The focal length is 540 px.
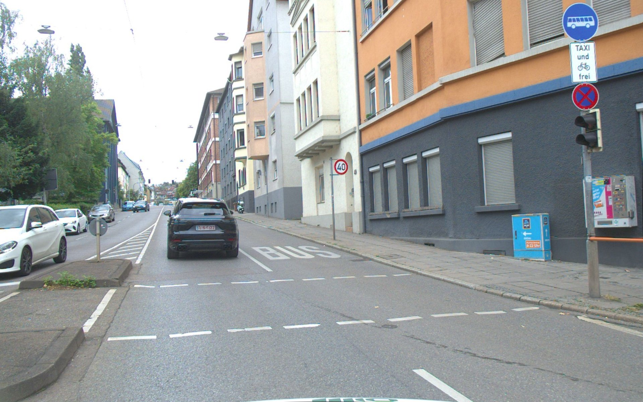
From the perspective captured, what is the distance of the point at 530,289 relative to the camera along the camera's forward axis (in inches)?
371

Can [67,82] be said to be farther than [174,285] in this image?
Yes

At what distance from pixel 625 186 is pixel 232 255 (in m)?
9.81

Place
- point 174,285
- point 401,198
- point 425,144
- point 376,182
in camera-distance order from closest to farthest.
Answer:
point 174,285, point 425,144, point 401,198, point 376,182

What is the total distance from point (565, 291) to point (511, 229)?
15.6 ft

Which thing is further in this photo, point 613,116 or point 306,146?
point 306,146

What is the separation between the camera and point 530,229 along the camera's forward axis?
12887 millimetres

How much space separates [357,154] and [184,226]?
33.5ft

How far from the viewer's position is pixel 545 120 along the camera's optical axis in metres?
13.0

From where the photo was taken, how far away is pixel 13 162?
32.6 meters

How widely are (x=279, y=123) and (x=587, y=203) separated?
27.6m

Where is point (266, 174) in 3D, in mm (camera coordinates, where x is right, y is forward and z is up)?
(-4872, 43451, 1825)

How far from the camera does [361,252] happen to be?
16163 mm

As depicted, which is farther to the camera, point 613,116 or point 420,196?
point 420,196

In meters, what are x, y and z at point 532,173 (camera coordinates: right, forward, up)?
(5.05, 13.24, 0.56)

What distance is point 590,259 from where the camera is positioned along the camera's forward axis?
12.1m

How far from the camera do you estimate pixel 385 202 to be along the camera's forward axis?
2032 centimetres

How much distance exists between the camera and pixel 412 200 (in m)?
18.6

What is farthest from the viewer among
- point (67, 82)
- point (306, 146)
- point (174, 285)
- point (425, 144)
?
point (67, 82)

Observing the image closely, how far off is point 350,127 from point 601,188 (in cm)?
1307

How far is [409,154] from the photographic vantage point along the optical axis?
1819cm

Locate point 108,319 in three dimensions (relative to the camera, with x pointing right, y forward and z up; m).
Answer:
(-2.94, 7.28, -1.56)

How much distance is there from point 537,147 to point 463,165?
2222 mm
